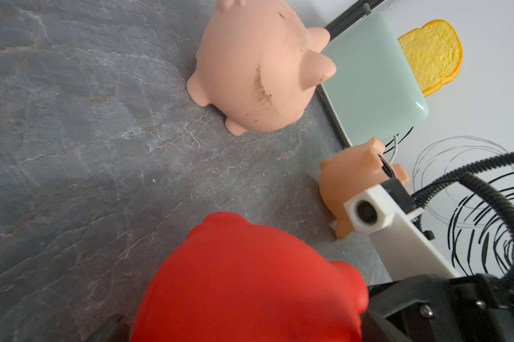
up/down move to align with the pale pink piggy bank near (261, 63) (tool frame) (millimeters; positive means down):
-75
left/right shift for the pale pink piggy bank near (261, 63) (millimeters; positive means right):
14
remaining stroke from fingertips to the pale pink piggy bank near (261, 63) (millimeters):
145
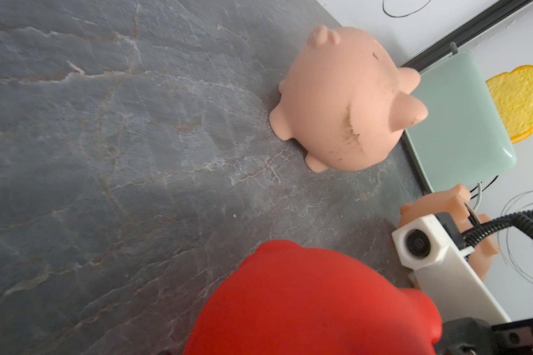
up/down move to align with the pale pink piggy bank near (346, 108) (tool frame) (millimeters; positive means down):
-49
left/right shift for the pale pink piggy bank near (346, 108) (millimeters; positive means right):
30
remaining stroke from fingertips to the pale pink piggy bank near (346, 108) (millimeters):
153
